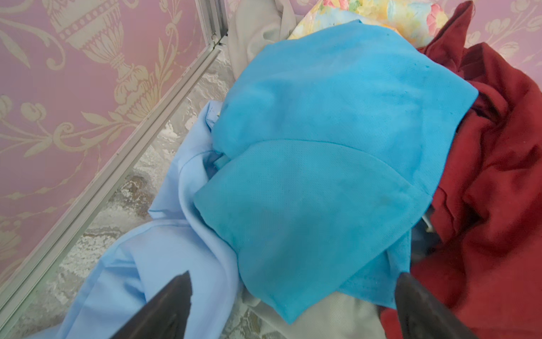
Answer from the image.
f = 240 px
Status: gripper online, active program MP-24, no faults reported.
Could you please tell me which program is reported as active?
The active program is MP-24.
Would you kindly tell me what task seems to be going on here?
The gripper seems to be about to pick up or sort cloths from a pile.
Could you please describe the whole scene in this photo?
Several crumpled cloths lie in a pile, with a bright turquoise one on top, a pale blue one to the left, a dark red one to the right, and some greyish and floral fabric also showing. Behind them is a pink surface with a cream floral pattern, edged by a light strip. Two dark, blurry shapes, likely the gripper's fingers, appear at the bottom.
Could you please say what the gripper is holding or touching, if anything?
The gripper doesn't appear to be holding anything, as its fingers are apart, though whether they touch the fabric isn't clear.
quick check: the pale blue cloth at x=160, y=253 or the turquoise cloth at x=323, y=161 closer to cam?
the turquoise cloth
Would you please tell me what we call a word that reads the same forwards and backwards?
A word that reads the same forwards and backwards is called a palindrome.
